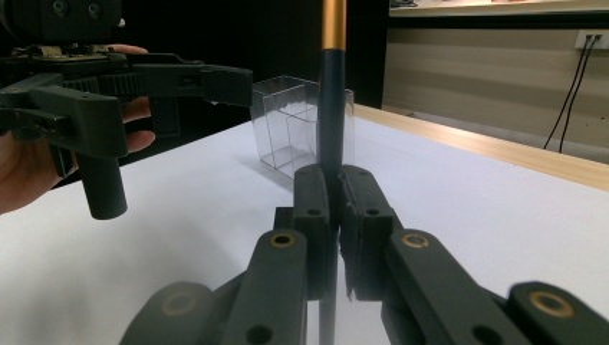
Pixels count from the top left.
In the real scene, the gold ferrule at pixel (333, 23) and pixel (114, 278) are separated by 28.4 cm, point to point.
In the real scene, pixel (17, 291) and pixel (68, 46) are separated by 22.3 cm, point to point.
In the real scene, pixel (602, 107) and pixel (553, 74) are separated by 19.4 cm, point to point.
